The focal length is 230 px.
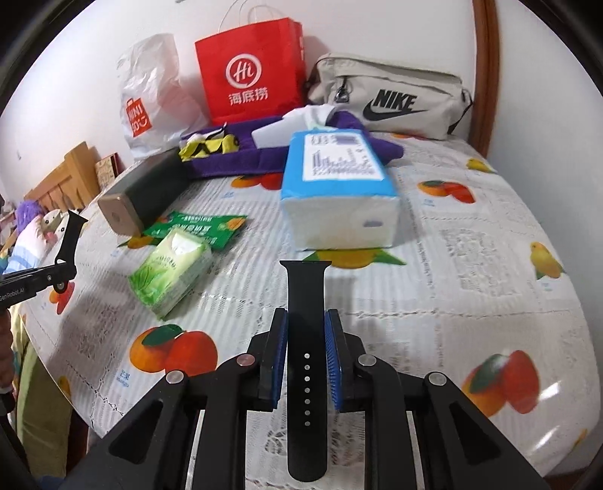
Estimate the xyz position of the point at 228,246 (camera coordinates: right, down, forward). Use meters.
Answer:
(-0.073, -0.009, 0.211)

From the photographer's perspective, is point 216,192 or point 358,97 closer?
point 216,192

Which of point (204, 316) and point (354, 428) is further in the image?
point (204, 316)

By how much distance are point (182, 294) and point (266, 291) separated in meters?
0.073

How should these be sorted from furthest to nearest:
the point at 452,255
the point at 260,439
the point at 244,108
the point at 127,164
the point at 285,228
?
the point at 127,164 → the point at 244,108 → the point at 285,228 → the point at 452,255 → the point at 260,439

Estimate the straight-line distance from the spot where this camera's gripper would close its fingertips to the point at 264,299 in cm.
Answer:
5.1

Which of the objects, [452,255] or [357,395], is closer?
[357,395]

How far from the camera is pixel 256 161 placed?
29.2 centimetres

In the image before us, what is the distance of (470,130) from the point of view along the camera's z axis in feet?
1.585

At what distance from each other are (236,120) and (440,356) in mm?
579

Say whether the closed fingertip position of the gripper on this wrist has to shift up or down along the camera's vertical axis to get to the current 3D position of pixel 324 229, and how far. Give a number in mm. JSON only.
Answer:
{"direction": "up", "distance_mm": 57}

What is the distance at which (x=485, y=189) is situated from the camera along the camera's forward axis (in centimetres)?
26.1

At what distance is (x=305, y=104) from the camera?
45.6 cm

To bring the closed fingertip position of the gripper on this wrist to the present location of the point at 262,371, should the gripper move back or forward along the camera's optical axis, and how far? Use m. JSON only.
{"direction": "back", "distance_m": 0.058}

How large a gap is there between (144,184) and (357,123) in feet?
1.142

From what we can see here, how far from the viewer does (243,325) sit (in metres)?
0.154

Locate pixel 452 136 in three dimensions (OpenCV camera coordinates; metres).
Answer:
(0.371, -0.306, 0.448)

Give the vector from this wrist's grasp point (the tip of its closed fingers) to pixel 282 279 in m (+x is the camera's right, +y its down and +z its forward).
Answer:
(-0.020, -0.018, 0.051)

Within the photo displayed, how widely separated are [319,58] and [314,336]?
1.755 feet

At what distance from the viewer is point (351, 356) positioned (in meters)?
0.079

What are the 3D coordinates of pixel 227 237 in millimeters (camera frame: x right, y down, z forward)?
(-74, -18, 210)

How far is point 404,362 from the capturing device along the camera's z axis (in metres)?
0.125

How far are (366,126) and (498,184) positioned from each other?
28.9cm

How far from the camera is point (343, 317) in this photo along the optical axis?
6.02 inches

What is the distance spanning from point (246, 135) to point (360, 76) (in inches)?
10.73

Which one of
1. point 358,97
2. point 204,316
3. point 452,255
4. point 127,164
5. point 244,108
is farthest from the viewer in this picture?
point 127,164

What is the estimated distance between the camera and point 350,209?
0.166 meters
